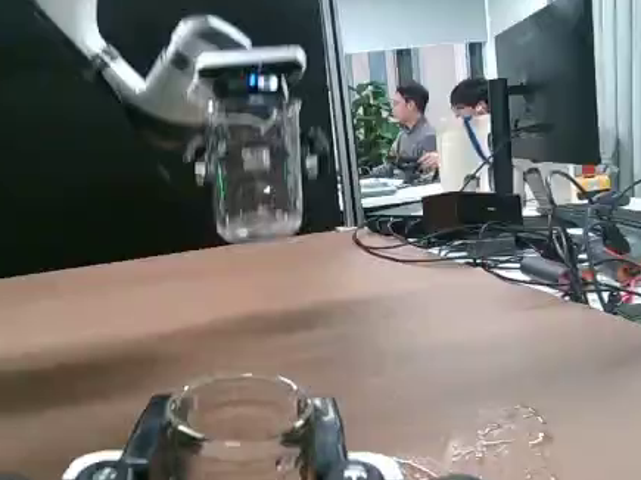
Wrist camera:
### Is it the spot at pixel (295, 221) or the spot at pixel (526, 295) that's closer to the camera?
The spot at pixel (295, 221) is nearer.

### Tell me how far into the scene the spot at pixel (616, 309) sits, measured from the camera. (in cm)
67.7 cm, roughly.

### Please determine how far apart the spot at pixel (526, 295) and the spot at pixel (537, 393) are. (in cm)
About 30.5 cm apart.

### The spot at pixel (192, 271) is how far from the camera in cm?
It's about 116.8 cm away.

### Can you tell if the spot at pixel (537, 393) is closer to the camera than the spot at pixel (158, 21)? Reply YES or NO.
YES.

### What depth does the camera see the spot at pixel (205, 121) at in cm?
54.2 cm.

### How much is the distance from the spot at pixel (192, 271) to the spot at pixel (205, 121) in cm?
It's about 66.9 cm.

### So how far is the spot at pixel (158, 21) from the spot at pixel (616, 309) in cm?
I get 114.3 cm.

